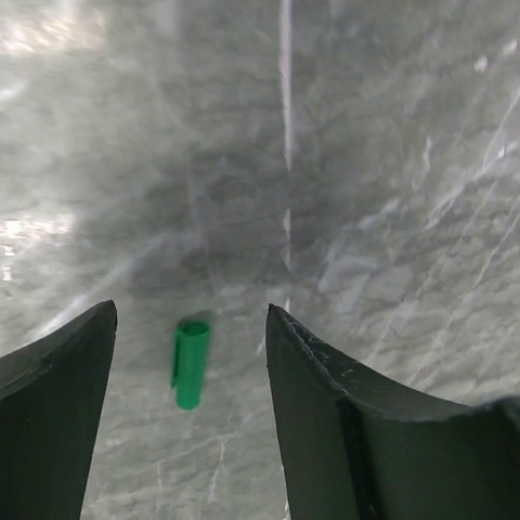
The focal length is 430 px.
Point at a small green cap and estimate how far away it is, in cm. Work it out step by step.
Position in the image: (190, 363)
Opposite edges: (171, 359), (206, 361)
Size in the image = √((206 - 171)² + (361 - 359)²) = 35 px
Physical size ≈ 1.5 cm
Depth = focal length · physical size / size in the image = 430 · 1.5 / 35 = 18.4 cm
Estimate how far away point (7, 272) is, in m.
0.160
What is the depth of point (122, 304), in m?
0.172
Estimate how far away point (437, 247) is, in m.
0.176
